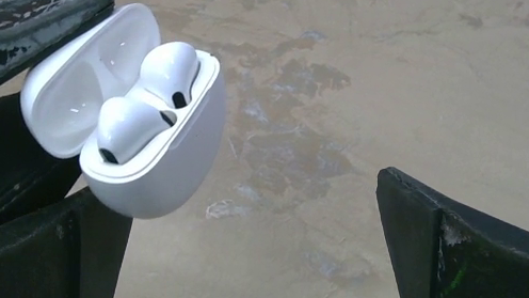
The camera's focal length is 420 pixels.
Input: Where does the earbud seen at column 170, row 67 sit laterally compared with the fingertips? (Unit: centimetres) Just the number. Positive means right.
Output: -2
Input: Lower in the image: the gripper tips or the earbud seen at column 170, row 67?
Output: The gripper tips.
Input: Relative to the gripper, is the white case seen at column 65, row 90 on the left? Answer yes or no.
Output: Yes.
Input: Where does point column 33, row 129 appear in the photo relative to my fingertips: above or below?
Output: Above.
